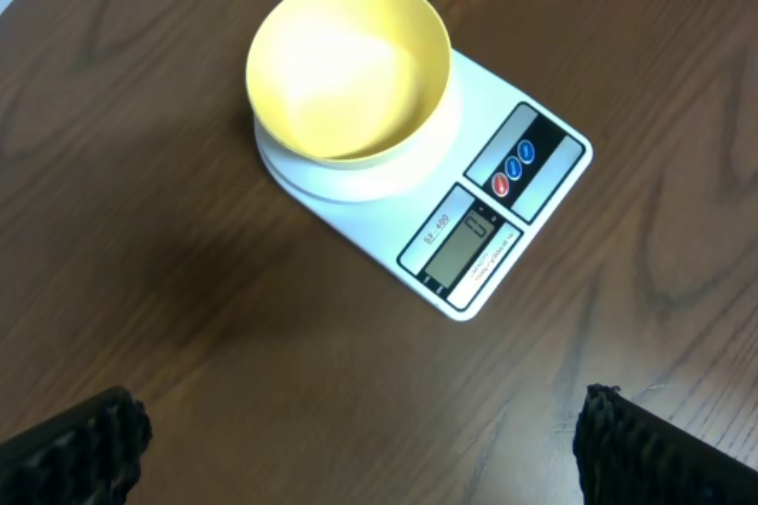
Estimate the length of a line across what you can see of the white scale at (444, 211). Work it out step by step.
Actual span: about 15.0 cm
Edge pixels: (350, 239), (480, 67)
Span in the image = sqrt((480 - 350)^2 + (239 - 67)^2) = 216 px
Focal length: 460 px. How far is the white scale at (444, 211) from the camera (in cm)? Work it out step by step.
Distance from the camera = focal length * actual span / span in the image = 460 * 15.0 / 216 = 31.9 cm
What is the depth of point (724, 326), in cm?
29.1
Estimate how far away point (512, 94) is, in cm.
31.4
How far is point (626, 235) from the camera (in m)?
0.309
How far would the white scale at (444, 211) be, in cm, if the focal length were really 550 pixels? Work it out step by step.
Distance from the camera = focal length * actual span / span in the image = 550 * 15.0 / 216 = 38.2 cm
